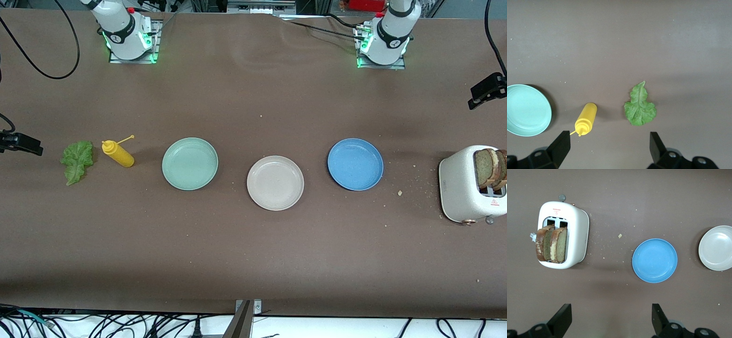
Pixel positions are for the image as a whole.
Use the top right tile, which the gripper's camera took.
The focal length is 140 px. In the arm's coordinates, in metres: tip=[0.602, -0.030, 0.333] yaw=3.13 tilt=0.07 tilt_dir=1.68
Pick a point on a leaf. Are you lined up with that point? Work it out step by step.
Leaf: pixel (640, 105)
Going straight down, the gripper lands at: (615, 84)
Gap right in the picture ~ 0.088 m
Gap up in the picture ~ -0.076 m
Picture right, in the arm's axes = (cos(yaw), sin(yaw)) = (cos(3.13), sin(3.13)) = (-1.000, 0.012)
Picture up, in the arm's axes = (-sin(yaw), cos(yaw)) = (-0.012, -1.000)
Move = gap right * picture right + gap up * picture up = 0.088 * (-1.000, 0.012) + (-0.076) * (-0.012, -1.000) = (-0.087, 0.077) m
Goal = tip + move = (0.602, -0.030) + (-0.087, 0.077) = (0.515, 0.047) m
Distance to move = sqrt((-0.087)**2 + 0.077**2) = 0.116 m
Lined up (within 0.02 m)? 0.116 >= 0.02, so no
